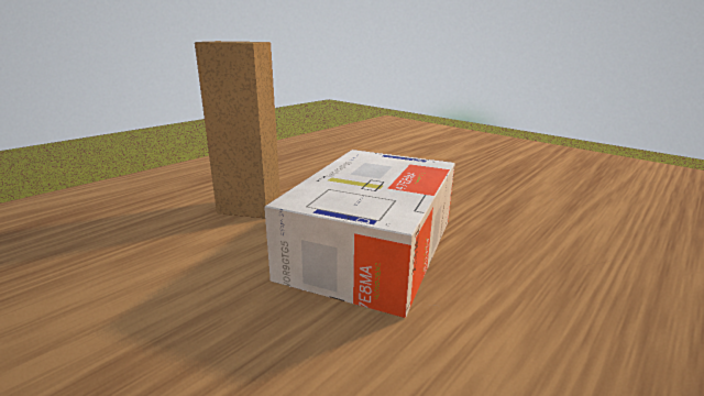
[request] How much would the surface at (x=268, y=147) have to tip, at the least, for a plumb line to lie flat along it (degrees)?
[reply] 0°.
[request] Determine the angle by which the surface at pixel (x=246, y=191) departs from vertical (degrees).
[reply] 0°.
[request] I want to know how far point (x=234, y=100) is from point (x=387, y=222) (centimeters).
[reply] 19.2cm.
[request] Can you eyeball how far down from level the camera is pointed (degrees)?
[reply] 23°.
